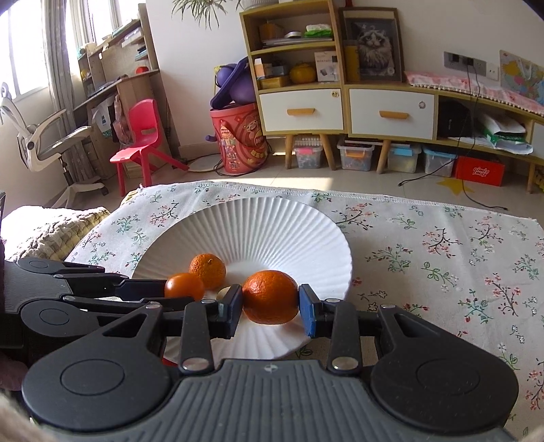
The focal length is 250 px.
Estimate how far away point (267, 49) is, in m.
0.835
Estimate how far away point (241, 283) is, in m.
0.242
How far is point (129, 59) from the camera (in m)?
1.326
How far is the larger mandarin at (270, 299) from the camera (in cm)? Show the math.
Actual size ≈ 3.2 cm
Endpoints: (269, 270), (271, 325)
Size in the image = √((271 - 269)² + (325 - 270)²) = 55 px
Distance = focal length · actual size / size in the image = 250 · 3.2 / 55 = 14.5 cm
